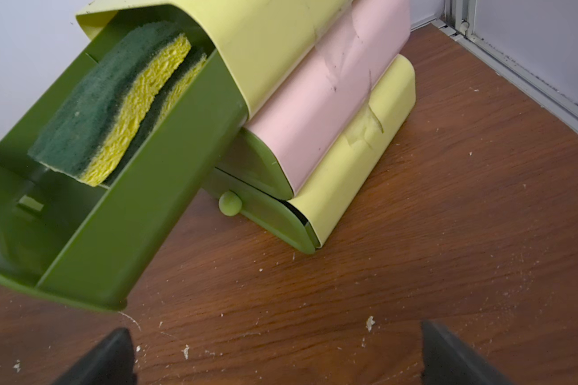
**Question:** Is the green-and-yellow scouring sponge @ (103, 109) less than 300mm from where the fingers end?
**Answer:** yes

**Question:** gripper to the dark green plastic drawer @ (122, 229): go left or go right? Use a full sentence.
**Answer:** The side of the gripper that the dark green plastic drawer @ (122, 229) is on is the left.

**Question:** Suppose you drive the end effector forward by 140mm. Would you still come up short of the dark green plastic drawer @ (122, 229)?
**Answer:** no

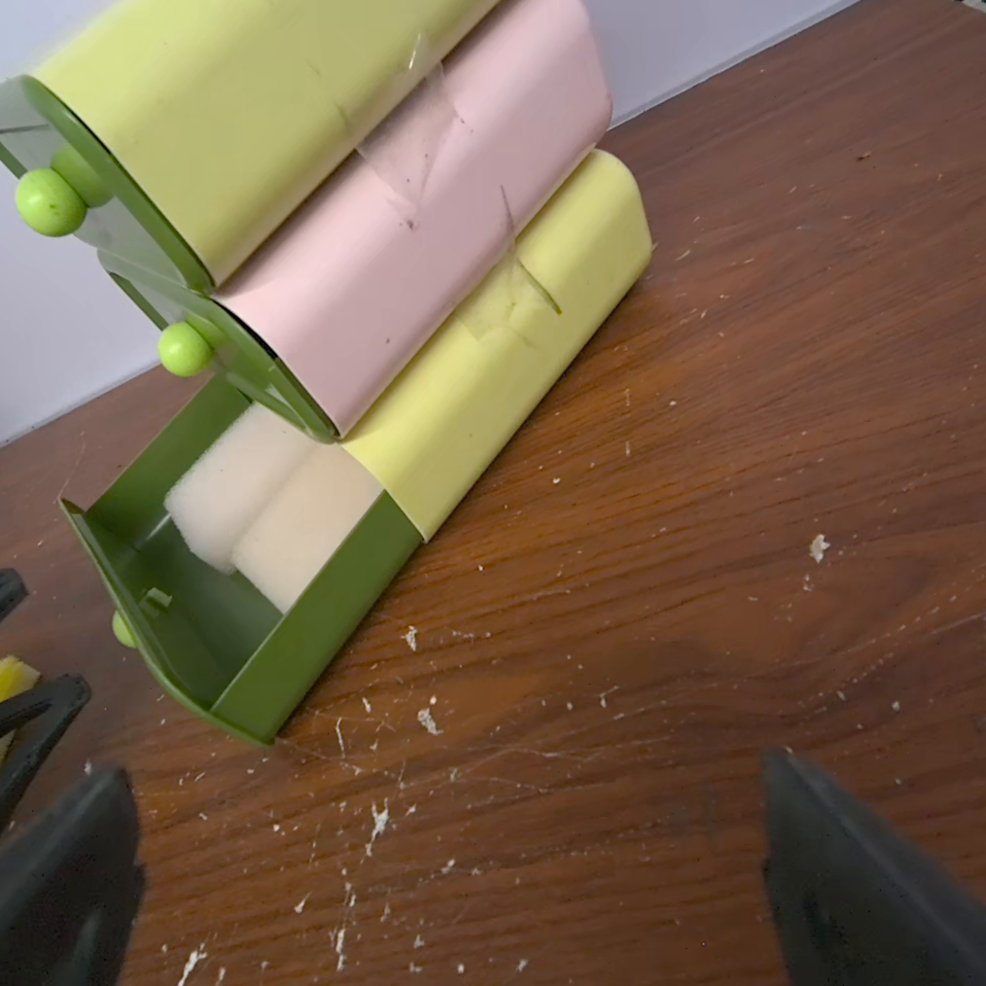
**Question:** Is the pulled-out drawer @ (273, 651) less than 100mm from where the fingers end?
**Answer:** no

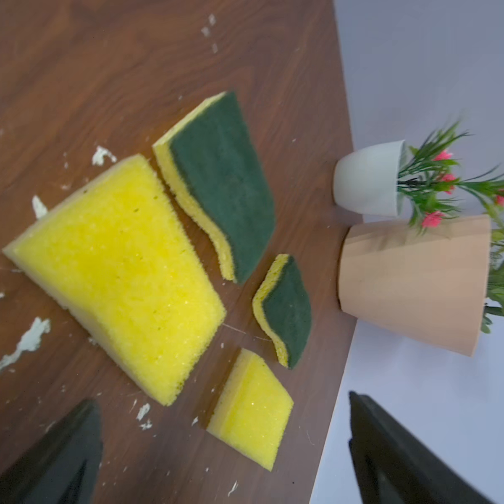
**Question:** Is the yellow sponge @ (119, 271) less than 100mm from where the fingers end?
**Answer:** yes

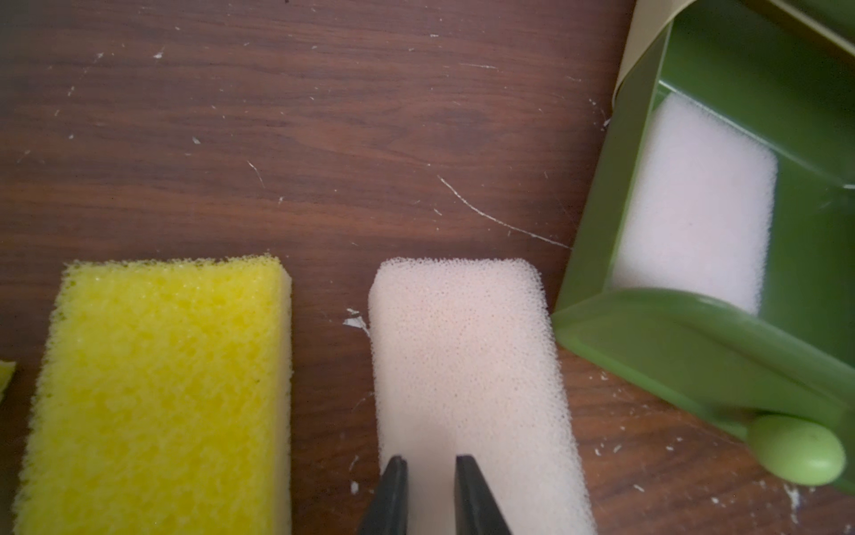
**Question:** Is the yellow sponge @ (162, 393) less than 60mm from where the fingers end?
**Answer:** no

